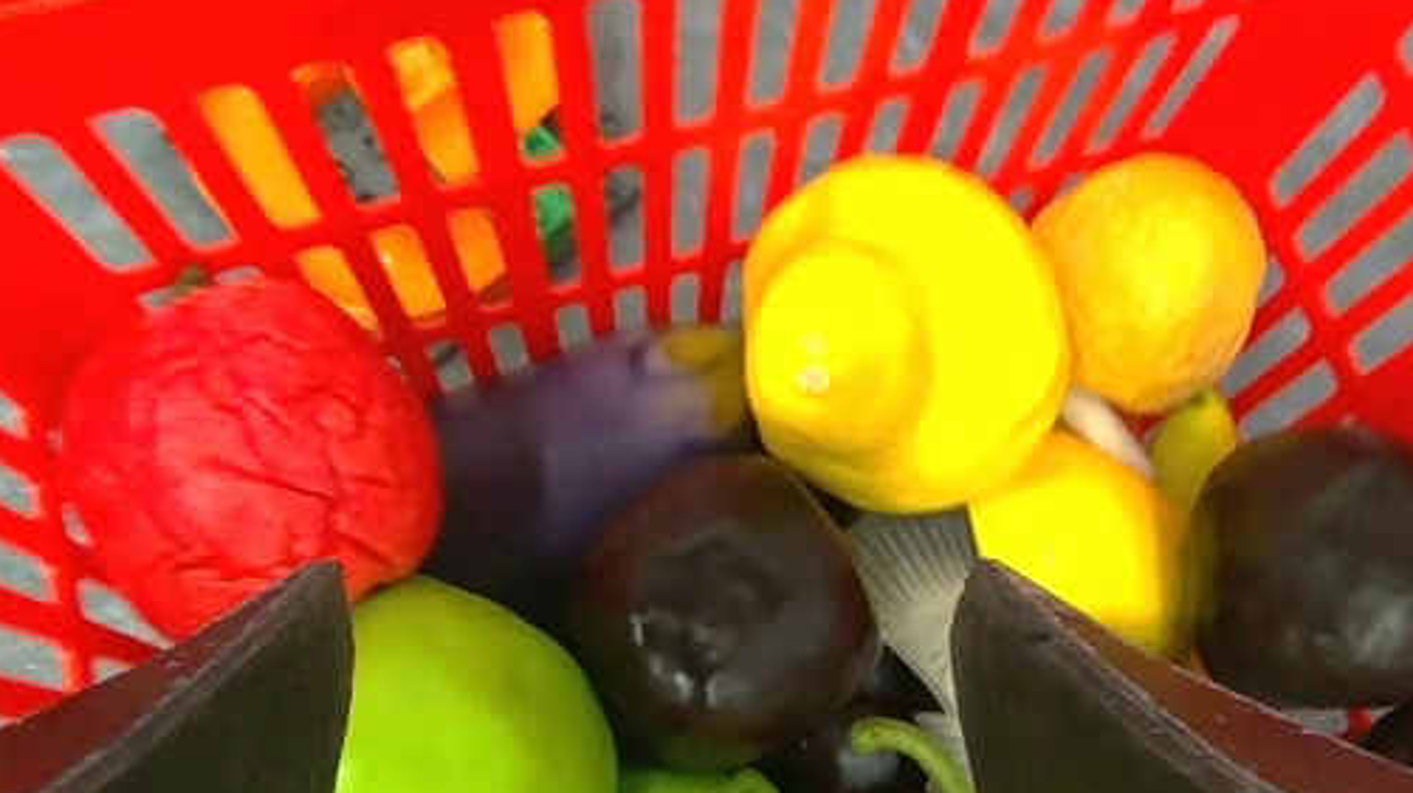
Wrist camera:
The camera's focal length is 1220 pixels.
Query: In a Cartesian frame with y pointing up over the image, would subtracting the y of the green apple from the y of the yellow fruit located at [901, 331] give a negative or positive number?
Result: positive
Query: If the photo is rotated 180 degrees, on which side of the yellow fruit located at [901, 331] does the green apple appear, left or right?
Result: right
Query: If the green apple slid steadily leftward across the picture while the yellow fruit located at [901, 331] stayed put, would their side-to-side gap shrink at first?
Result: no
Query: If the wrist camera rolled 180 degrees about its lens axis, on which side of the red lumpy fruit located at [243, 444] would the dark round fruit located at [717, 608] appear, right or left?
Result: left
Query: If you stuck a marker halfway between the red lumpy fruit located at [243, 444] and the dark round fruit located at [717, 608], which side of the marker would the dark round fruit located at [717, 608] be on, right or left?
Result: right
